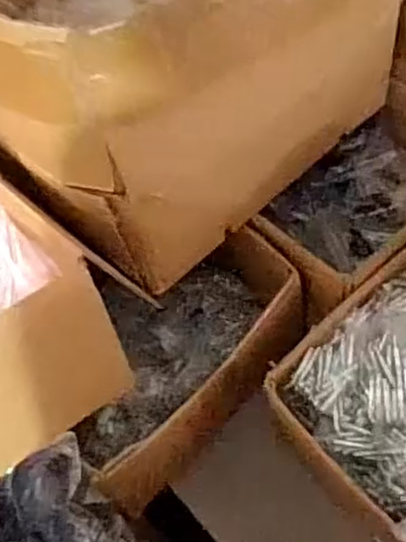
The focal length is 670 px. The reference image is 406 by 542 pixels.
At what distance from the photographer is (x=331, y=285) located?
1.900ft

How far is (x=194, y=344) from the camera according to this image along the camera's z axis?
0.64 m

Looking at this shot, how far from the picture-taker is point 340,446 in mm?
515

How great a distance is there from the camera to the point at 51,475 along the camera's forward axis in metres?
0.49

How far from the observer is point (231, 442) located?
633mm

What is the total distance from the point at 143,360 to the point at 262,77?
0.909ft

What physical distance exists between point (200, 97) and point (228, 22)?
5.0 centimetres

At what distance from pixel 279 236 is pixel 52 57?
0.25 metres

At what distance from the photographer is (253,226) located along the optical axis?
0.60 meters

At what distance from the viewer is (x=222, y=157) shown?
0.51 m

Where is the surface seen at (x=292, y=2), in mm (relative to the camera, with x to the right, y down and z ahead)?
(63, -184, 471)

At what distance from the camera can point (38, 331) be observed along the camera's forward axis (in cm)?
45.6

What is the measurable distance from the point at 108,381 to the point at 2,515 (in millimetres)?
124

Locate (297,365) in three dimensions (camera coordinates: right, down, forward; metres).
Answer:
(0.078, 0.077, 0.542)

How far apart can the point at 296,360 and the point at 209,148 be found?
183 millimetres

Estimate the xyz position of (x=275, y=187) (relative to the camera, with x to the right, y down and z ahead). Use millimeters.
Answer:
(66, -74, 607)

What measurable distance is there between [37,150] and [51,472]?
0.743 feet

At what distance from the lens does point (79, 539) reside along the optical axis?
0.46m
